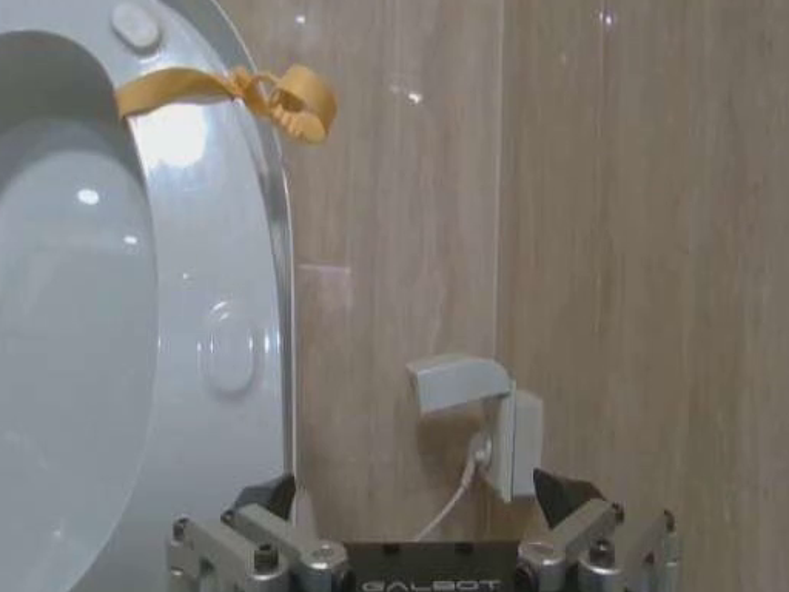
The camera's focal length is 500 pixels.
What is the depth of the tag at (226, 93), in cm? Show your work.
Physical span ≈ 14.6 cm
Edge pixels: (131, 80), (336, 108)
Span in the image = √((336 − 131)² + (108 − 80)²) = 207 px
Depth = focal length × physical span ÷ span in the image = 500 × 14.6 ÷ 207 = 35.3 cm
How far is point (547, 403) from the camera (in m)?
0.590
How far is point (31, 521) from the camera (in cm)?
35.9
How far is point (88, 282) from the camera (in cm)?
38.3
